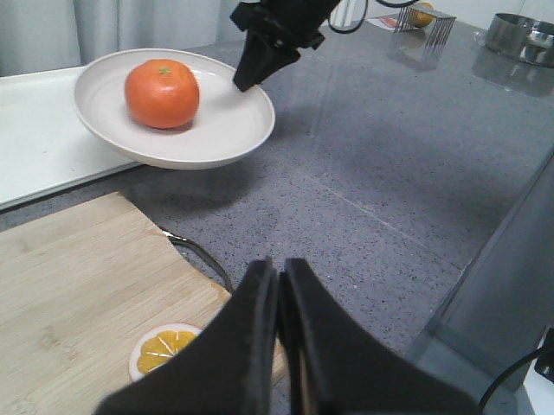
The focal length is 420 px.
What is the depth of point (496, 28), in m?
1.21
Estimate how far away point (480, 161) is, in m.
0.65
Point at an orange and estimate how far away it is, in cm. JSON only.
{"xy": [162, 91], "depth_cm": 39.9}
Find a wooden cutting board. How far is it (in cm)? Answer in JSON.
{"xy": [93, 276], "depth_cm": 33.5}
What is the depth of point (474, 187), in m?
0.58
